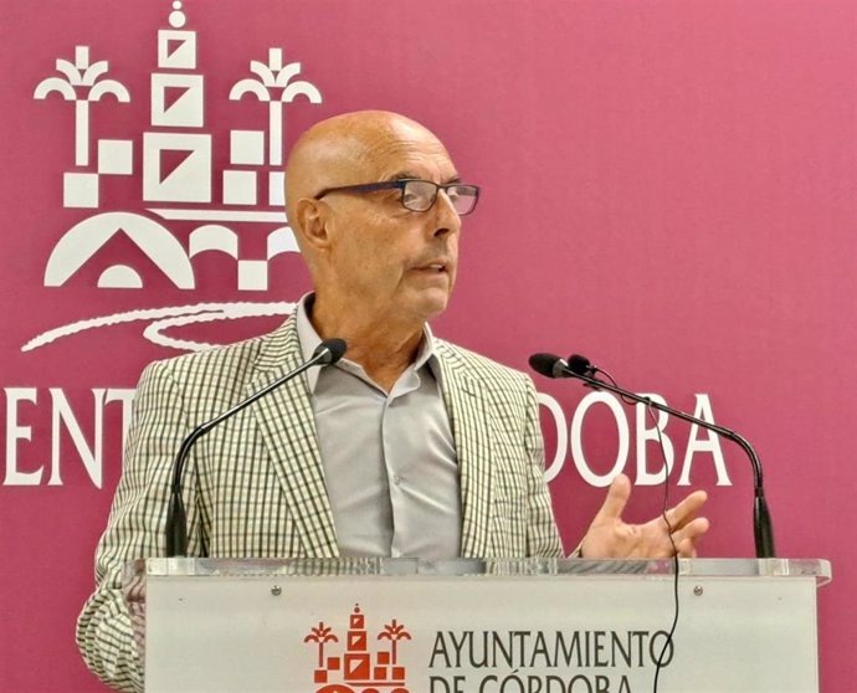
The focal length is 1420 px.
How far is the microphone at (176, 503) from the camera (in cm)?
203.1
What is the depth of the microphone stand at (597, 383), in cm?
209.2
